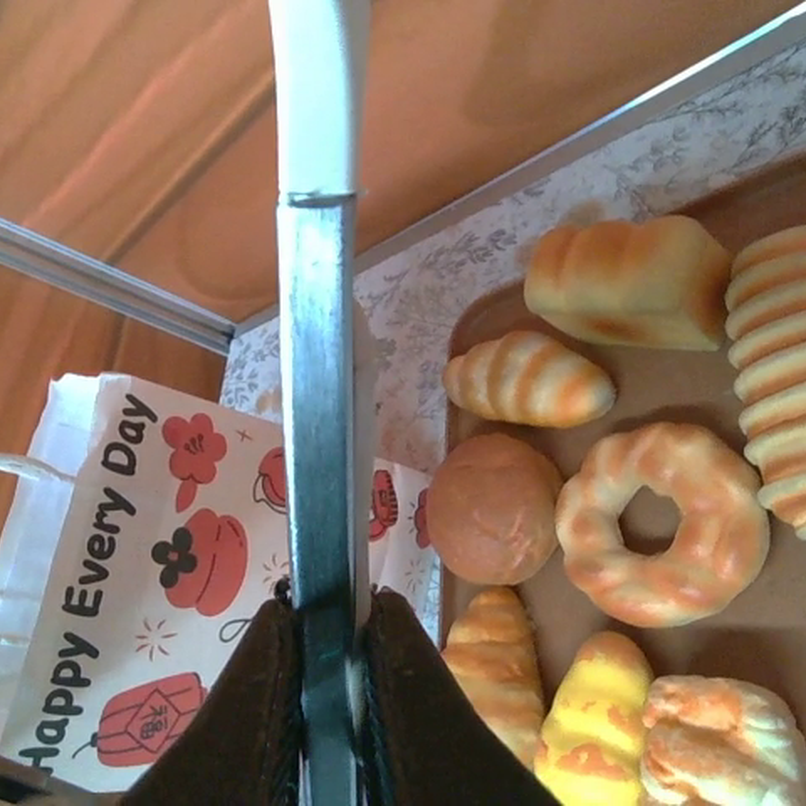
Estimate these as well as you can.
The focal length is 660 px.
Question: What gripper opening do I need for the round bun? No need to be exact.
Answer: About 0.08 metres across.

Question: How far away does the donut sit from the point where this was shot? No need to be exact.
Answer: I'd say 0.35 metres.

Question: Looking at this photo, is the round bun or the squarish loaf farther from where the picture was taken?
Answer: Farther: the round bun

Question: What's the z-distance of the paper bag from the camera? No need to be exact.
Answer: Roughly 0.34 metres from the viewpoint.

